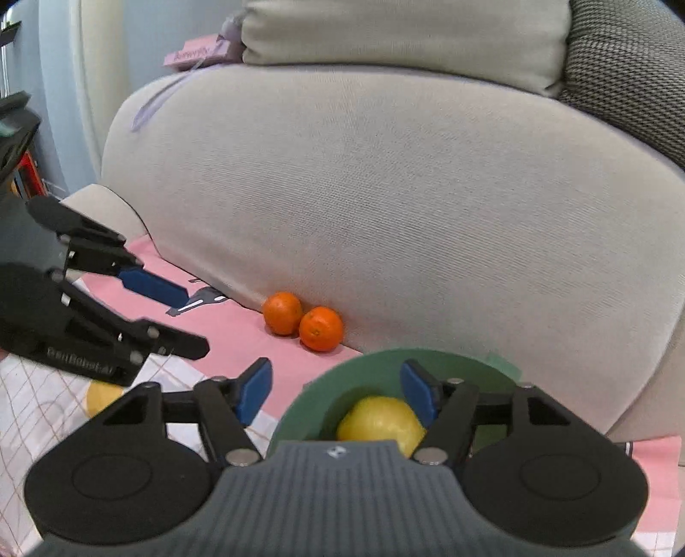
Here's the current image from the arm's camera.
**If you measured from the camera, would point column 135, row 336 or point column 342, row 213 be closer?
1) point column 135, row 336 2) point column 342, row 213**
1

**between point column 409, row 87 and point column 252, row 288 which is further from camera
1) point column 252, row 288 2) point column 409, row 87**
1

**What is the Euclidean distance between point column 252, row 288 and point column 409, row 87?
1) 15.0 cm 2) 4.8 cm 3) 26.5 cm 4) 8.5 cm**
3

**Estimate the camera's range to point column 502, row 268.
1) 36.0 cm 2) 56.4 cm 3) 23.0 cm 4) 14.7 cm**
3

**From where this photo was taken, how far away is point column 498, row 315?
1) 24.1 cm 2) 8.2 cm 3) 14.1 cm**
1

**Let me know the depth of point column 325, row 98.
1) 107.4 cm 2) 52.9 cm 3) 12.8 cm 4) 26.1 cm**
4

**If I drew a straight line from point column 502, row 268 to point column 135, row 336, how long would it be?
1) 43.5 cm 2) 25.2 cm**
2

